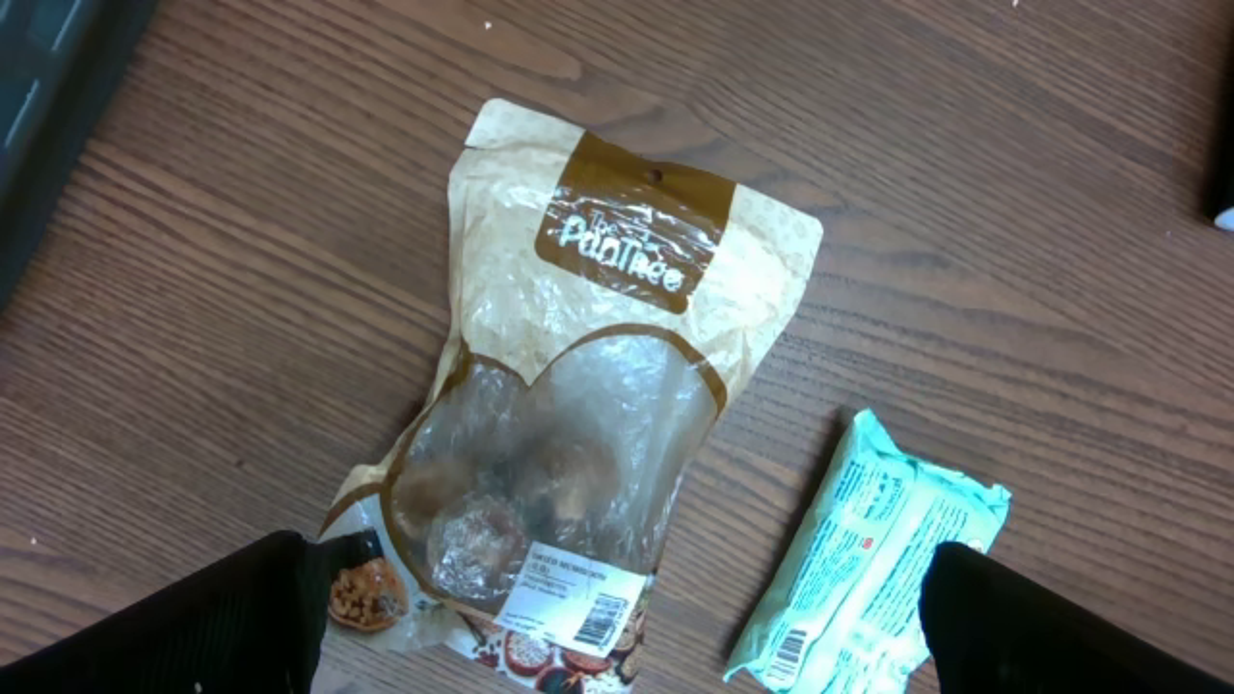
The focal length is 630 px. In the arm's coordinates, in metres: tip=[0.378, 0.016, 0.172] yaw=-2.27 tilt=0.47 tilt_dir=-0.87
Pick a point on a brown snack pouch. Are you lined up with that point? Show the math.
Brown snack pouch: pixel (577, 367)
Going straight down, the gripper lands at: (583, 438)
Offset right in the picture ≈ -0.003 m
Offset up in the picture ≈ 0.028 m
Picture right, in the arm's axes = (cos(yaw), sin(yaw)) = (cos(-2.27), sin(-2.27)) = (-0.644, -0.765)
Picture up, in the arm's axes = (-sin(yaw), cos(yaw)) = (0.765, -0.644)
Move = offset right × picture right + offset up × picture up = -0.003 × (-0.644, -0.765) + 0.028 × (0.765, -0.644) = (0.023, -0.016) m
Goal = tip + move = (0.378, 0.016) + (0.023, -0.016) = (0.401, 0.000) m
Length of the move = √(0.023² + (-0.016)²) = 0.028 m
Lined up (within 0.02 m)? 0.028 ≥ 0.02, so no
